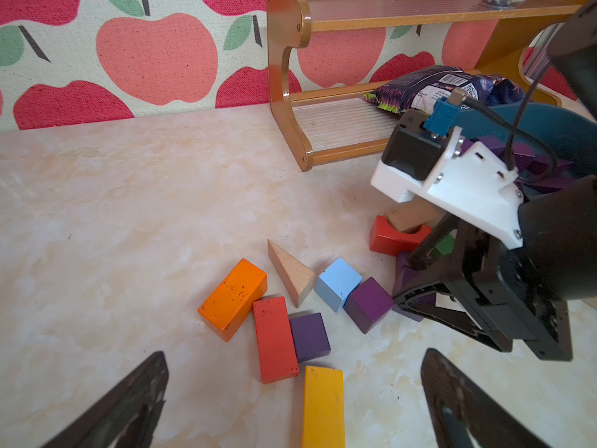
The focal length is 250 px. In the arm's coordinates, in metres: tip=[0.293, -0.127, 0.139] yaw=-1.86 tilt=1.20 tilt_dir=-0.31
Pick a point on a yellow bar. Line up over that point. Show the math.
Yellow bar: pixel (324, 408)
Where the gripper would land: (285, 408)
Offset right in the image ≈ 0.027 m
Offset up in the image ≈ -0.001 m
Image right, in the arm's axes = (cos(yaw), sin(yaw)) = (cos(-1.86), sin(-1.86)) = (-0.285, -0.958)
Image up, in the arm's axes = (-sin(yaw), cos(yaw)) = (0.958, -0.285)
Move = offset right · image right + offset up · image up = 0.027 · (-0.285, -0.958) + (-0.001) · (0.958, -0.285) = (-0.009, -0.026) m
Goal = tip + move = (0.293, -0.127) + (-0.009, -0.026) = (0.284, -0.153) m
Length of the move = √((-0.009)² + (-0.026)²) = 0.028 m
Lined up to begin with (within 0.02 m)? 0.028 ≥ 0.02, so no
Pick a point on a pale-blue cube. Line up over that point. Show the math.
Pale-blue cube: pixel (339, 279)
Where the gripper would land: (285, 408)
Offset right in the image ≈ 0.048 m
Offset up in the image ≈ 0.088 m
Image right, in the arm's axes = (cos(yaw), sin(yaw)) = (cos(-1.86), sin(-1.86)) = (-0.285, -0.958)
Image up, in the arm's axes = (-sin(yaw), cos(yaw)) = (0.958, -0.285)
Move = offset right · image right + offset up · image up = 0.048 · (-0.285, -0.958) + 0.088 · (0.958, -0.285) = (0.071, -0.071) m
Goal = tip + move = (0.293, -0.127) + (0.071, -0.071) = (0.364, -0.198) m
Length of the move = √(0.071² + (-0.071)²) = 0.100 m
Lined up to begin with (within 0.02 m)? 0.100 ≥ 0.02, so no
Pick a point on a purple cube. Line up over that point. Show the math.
Purple cube: pixel (312, 346)
Where the gripper would land: (285, 408)
Offset right in the image ≈ 0.021 m
Offset up in the image ≈ 0.039 m
Image right, in the arm's axes = (cos(yaw), sin(yaw)) = (cos(-1.86), sin(-1.86)) = (-0.285, -0.958)
Image up, in the arm's axes = (-sin(yaw), cos(yaw)) = (0.958, -0.285)
Move = offset right · image right + offset up · image up = 0.021 · (-0.285, -0.958) + 0.039 · (0.958, -0.285) = (0.031, -0.031) m
Goal = tip + move = (0.293, -0.127) + (0.031, -0.031) = (0.324, -0.158) m
Length of the move = √(0.031² + (-0.031)²) = 0.044 m
Lined up to begin with (within 0.02 m)? 0.044 ≥ 0.02, so no
